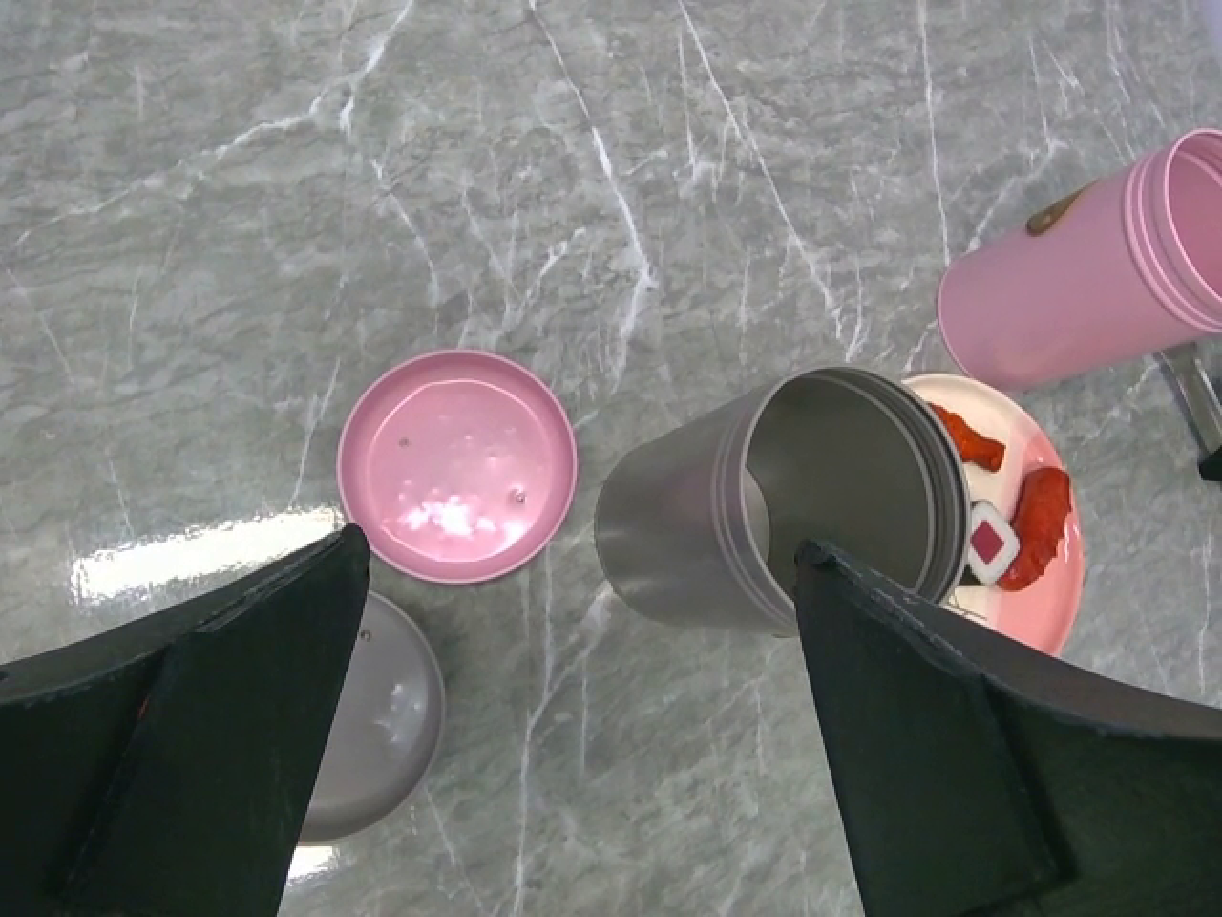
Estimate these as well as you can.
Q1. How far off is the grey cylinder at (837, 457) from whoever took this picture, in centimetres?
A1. roughly 35 cm

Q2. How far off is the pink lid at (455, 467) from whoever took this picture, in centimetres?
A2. roughly 37 cm

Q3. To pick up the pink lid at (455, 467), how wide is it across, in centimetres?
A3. roughly 11 cm

